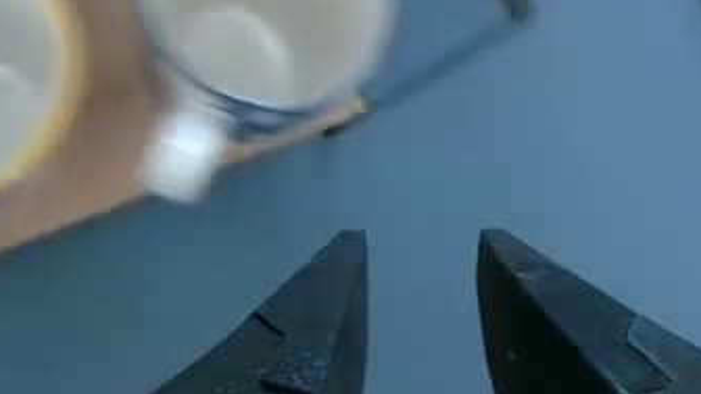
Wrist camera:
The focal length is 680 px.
Assess if the spot at pixel <84, 5> is at a larger distance from the camera than the spot at pixel <576, 349>.
A: No
B: Yes
B
Which is farther away in this picture, the spot at pixel <101, 165> or the spot at pixel <566, 71>?
A: the spot at pixel <566, 71>
B: the spot at pixel <101, 165>
A
Checking: how far is the spot at pixel <697, 38> from my camera right now?
A: 0.467 metres
B: 0.787 metres
A
